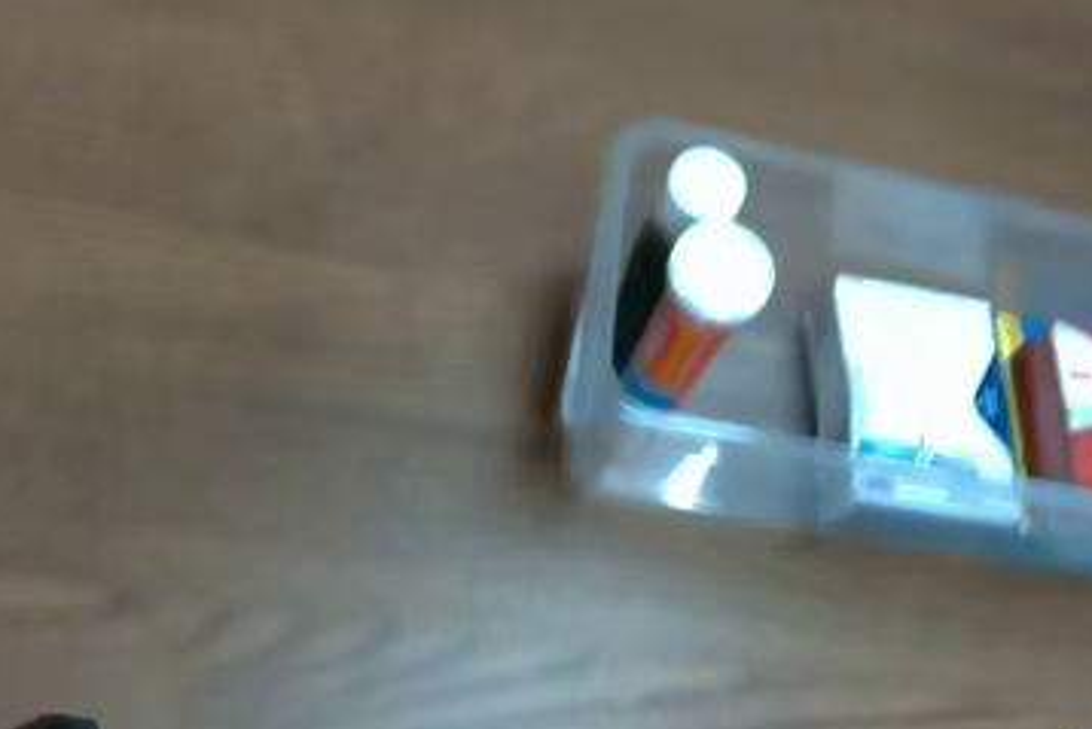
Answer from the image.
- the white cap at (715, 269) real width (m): 0.034
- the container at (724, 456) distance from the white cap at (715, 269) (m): 0.078
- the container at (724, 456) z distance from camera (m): 0.364
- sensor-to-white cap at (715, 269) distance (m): 0.317
